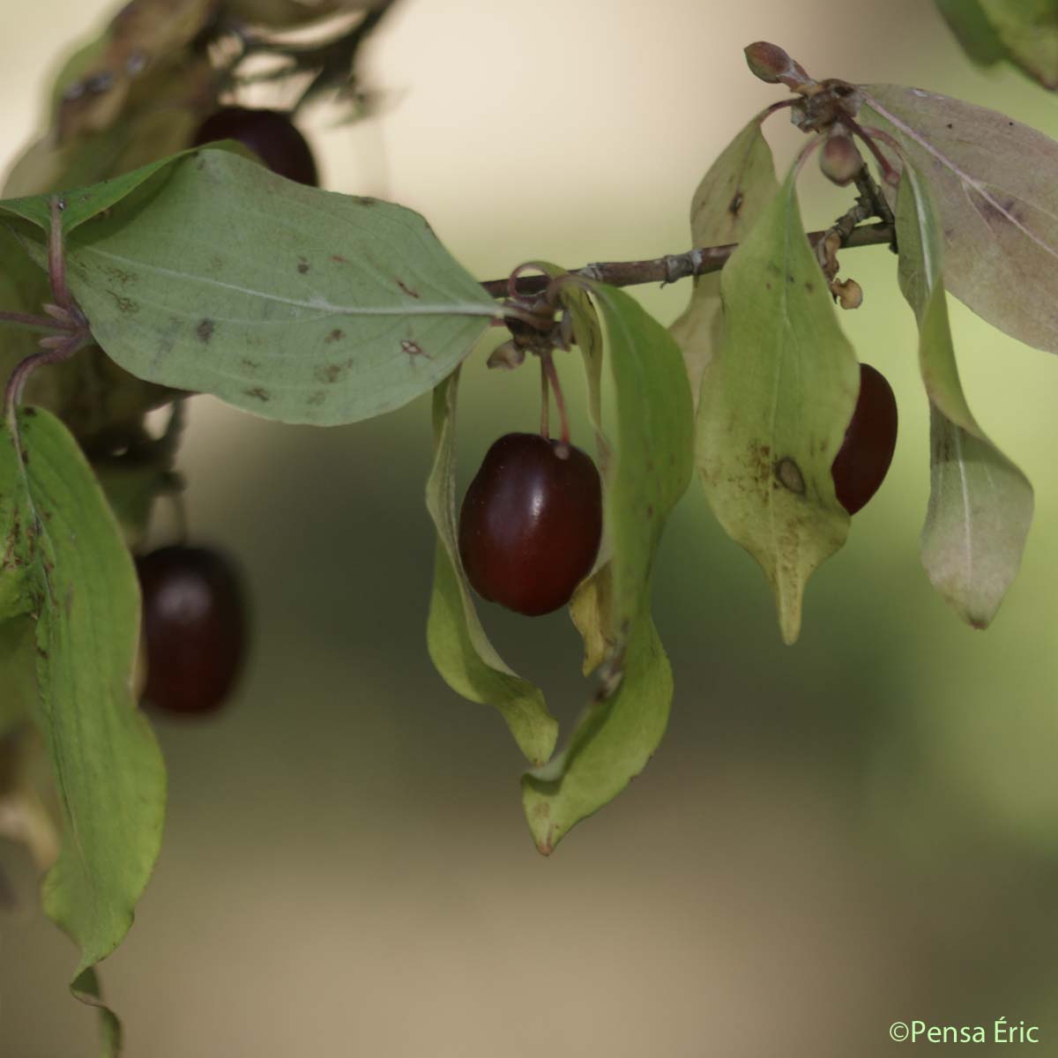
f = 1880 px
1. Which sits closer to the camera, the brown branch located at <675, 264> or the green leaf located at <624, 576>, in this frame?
the green leaf
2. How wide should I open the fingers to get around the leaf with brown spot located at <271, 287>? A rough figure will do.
~2 cm
